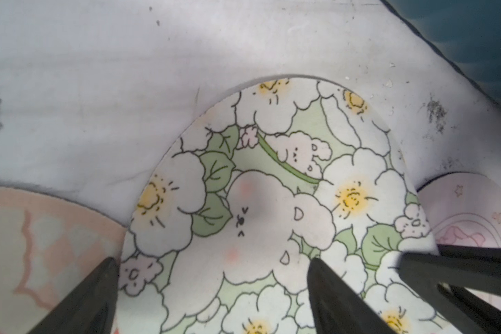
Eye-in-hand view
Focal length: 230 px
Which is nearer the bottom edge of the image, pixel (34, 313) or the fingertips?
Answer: Pixel (34, 313)
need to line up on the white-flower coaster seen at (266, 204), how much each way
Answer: Right by 2.4 cm / up by 1.1 cm
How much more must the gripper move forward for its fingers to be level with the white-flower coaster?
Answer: 2.6 cm
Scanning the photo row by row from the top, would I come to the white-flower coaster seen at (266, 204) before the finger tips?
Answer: Yes
